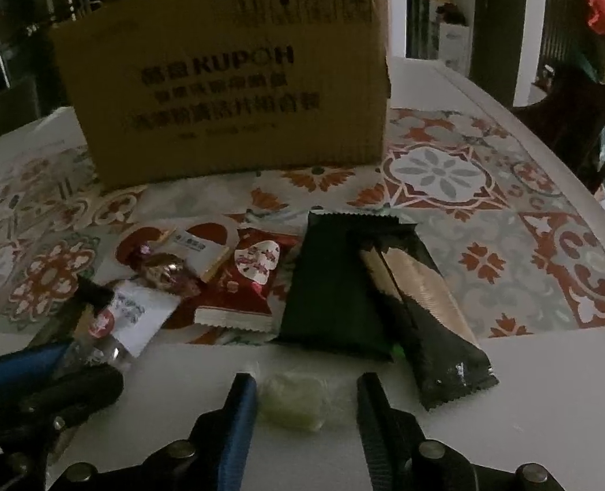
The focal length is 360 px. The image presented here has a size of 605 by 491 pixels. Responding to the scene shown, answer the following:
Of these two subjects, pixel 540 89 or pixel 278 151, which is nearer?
pixel 278 151

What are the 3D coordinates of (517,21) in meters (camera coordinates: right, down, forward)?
(1.551, -1.727, 1.889)

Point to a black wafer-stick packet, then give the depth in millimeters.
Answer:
(422, 310), 139 millimeters

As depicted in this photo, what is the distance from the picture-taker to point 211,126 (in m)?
0.236

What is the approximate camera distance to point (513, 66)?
2.107 metres

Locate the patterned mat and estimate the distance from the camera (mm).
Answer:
(445,177), 245 mm

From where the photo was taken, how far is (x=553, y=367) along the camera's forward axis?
0.125 m

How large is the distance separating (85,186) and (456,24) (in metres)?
3.515

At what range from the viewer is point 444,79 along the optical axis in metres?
0.459

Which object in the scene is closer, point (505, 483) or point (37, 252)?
point (505, 483)

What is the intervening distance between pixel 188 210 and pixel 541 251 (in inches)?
9.05

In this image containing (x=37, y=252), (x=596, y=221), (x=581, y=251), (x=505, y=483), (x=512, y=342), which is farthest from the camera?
(x=37, y=252)

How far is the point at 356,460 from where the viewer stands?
0.109 meters

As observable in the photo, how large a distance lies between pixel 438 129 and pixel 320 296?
0.784 ft

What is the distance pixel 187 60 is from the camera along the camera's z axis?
20.1 cm

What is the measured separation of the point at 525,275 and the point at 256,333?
14.6 cm

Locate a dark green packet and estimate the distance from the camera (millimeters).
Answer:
[334,287], 159 millimeters

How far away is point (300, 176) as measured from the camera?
0.836 ft

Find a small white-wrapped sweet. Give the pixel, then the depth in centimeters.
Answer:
(200, 245), 18.9 centimeters

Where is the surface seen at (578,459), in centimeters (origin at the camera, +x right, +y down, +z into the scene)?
(11.3, 8.2, 9.1)

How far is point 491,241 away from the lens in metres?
0.191

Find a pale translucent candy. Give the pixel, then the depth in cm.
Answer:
(294, 399), 11.7 cm

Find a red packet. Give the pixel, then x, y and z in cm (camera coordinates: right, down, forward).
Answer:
(248, 282), at (-2.4, 1.6, 15.5)
